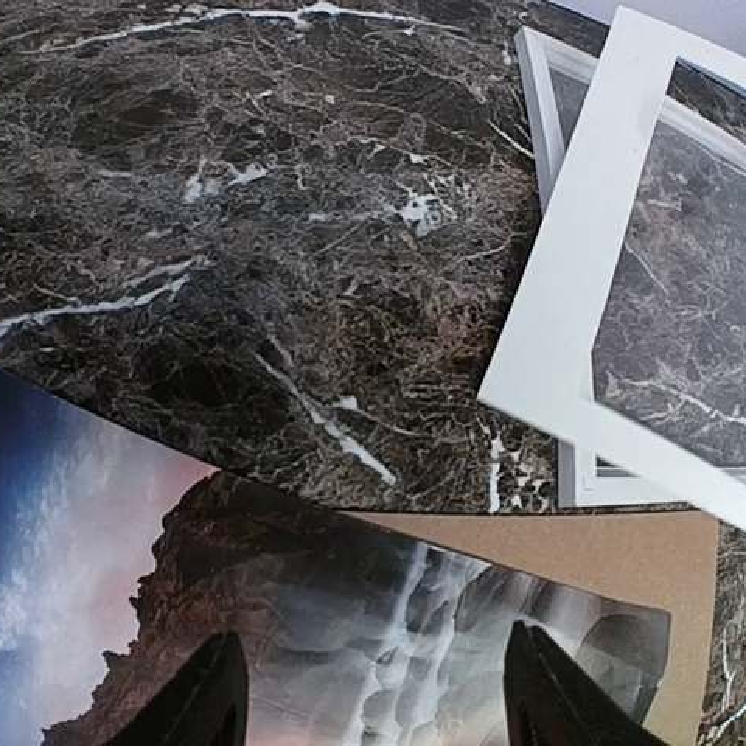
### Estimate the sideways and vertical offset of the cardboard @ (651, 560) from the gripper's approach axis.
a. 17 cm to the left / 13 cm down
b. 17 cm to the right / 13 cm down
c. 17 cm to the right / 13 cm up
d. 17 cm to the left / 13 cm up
b

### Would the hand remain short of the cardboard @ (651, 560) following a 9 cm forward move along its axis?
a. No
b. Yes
b

